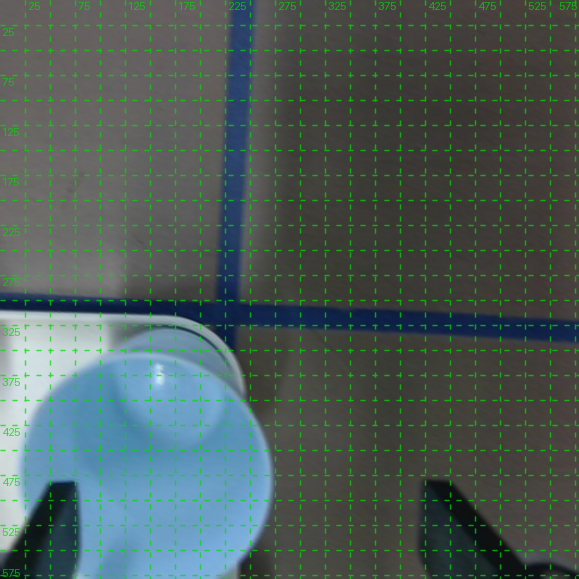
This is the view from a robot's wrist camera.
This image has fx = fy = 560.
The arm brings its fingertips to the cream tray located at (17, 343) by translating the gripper 9.9 centimetres to the left, 2.4 centimetres up and 9.1 centimetres forward.
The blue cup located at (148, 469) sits 8.4 centimetres from the gripper's fingertips.
